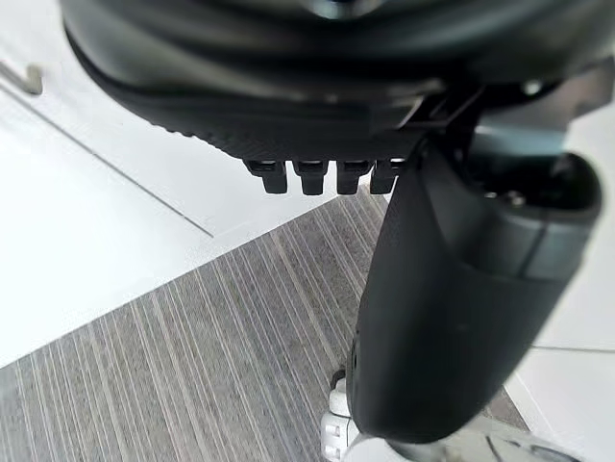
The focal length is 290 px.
From the lens, point (255, 410) is about 644 millimeters away.
In this image, the depth of point (316, 125) is roughly 57 millimeters.
From the viewpoint of this photo, point (381, 353) is 73 millimeters away.
The z-distance from the camera to point (148, 429) is 660 millimeters.
The z-distance from the camera to point (91, 369) is 716 millimeters.
